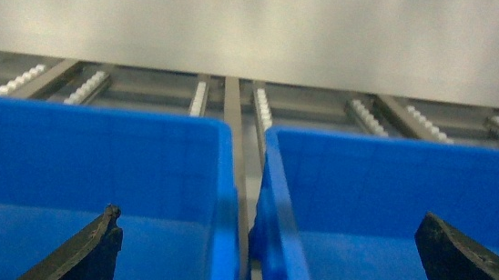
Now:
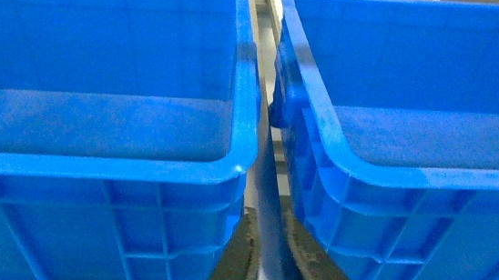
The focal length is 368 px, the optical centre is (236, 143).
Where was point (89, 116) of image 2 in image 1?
[59, 238]
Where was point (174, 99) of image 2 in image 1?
[151, 220]
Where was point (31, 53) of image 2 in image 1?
[5, 168]
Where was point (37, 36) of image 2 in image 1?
[14, 154]
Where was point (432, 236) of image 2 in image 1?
out of view
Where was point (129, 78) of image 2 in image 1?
[106, 197]
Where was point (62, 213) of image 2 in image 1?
out of view
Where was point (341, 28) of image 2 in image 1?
[323, 161]
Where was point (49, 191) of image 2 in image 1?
out of view
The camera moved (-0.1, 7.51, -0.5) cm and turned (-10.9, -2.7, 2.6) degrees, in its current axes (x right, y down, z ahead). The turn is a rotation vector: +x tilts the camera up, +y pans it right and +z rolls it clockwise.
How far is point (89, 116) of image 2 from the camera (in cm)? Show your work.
In image 1: (59, 238)
Lens distortion: small
With the camera's turn undone = (59, 238) rotated by (10.9, 2.7, -2.6) degrees = (88, 172)
Disparity in y = 172 - 116 = 56 px
Pixels from centre = 172 - 143 = 29 px
Depth = (focal length × move down - pixels from centre × move ahead) / disparity = (368 × 7.51 - 29 × (-0.5)) / 56 = (2763.68 - (-14.5)) / 56 = 2778.18 / 56 = 49.6 cm
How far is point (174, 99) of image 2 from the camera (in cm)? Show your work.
In image 1: (151, 220)
Lens distortion: small
With the camera's turn undone = (151, 220) rotated by (10.9, 2.7, -2.6) degrees = (173, 152)
Disparity in y = 152 - 99 = 53 px
Pixels from centre = 152 - 143 = 9 px
Depth = (focal length × move down - pixels from centre × move ahead) / disparity = (368 × 7.51 - 9 × (-0.5)) / 53 = (2763.68 - (-4.5)) / 53 = 2768.18 / 53 = 52.2 cm
